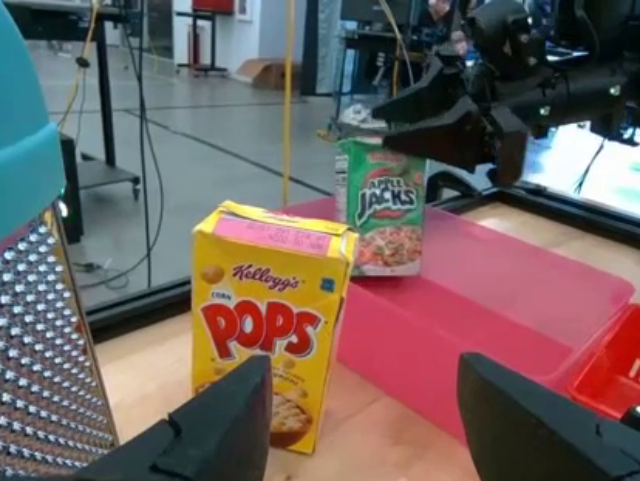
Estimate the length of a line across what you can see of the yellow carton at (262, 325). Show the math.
True size ~ 7.3 cm
Edge pixels: (193, 312), (334, 340)
Size in the image = sqrt((334 - 193)**2 + (340 - 312)**2) = 144 px
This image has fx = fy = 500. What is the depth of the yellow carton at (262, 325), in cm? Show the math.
Depth = focal length * true size / size in the image = 500 * 7.3 / 144 = 25.3 cm
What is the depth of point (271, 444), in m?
0.28
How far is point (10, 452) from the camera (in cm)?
9.7
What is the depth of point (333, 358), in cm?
26.7
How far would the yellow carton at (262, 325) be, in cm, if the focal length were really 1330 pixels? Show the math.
Depth = focal length * true size / size in the image = 1330 * 7.3 / 144 = 67.4 cm
